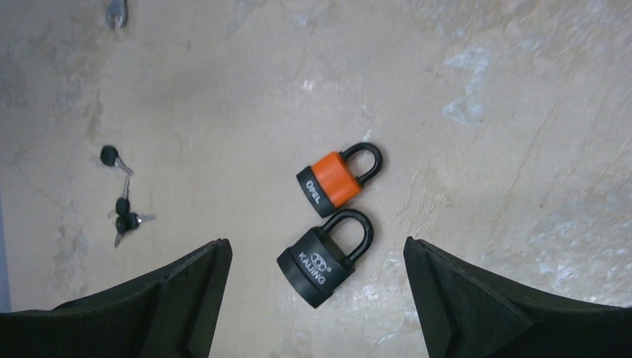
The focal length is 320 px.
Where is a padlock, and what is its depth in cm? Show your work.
Pixel: (314, 264)
Edges: (292, 287), (367, 218)
Size in the image = sqrt((367 - 292)**2 + (287 - 218)**2) = 102 px
Actual size ~ 8.9 cm
Distance = focal length * actual size / size in the image = 320 * 8.9 / 102 = 27.9 cm
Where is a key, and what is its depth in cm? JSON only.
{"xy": [110, 159], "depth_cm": 42.2}
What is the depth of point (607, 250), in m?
0.214
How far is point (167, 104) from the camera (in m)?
0.380
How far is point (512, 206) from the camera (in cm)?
23.6
